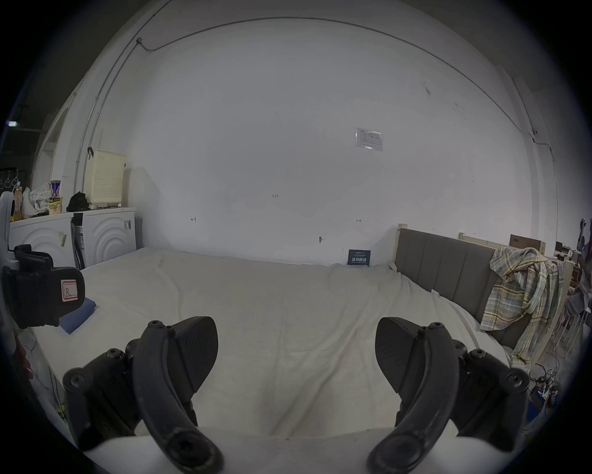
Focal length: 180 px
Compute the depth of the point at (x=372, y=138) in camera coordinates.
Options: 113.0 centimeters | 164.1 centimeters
113.0 centimeters
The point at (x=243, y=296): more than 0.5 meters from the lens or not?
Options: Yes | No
Yes
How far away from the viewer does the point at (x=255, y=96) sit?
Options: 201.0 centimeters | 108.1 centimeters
108.1 centimeters
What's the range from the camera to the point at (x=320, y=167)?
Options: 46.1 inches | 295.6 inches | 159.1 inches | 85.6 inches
46.1 inches
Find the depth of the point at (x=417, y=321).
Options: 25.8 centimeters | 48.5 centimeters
48.5 centimeters
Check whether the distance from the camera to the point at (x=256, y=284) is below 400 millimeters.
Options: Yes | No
No
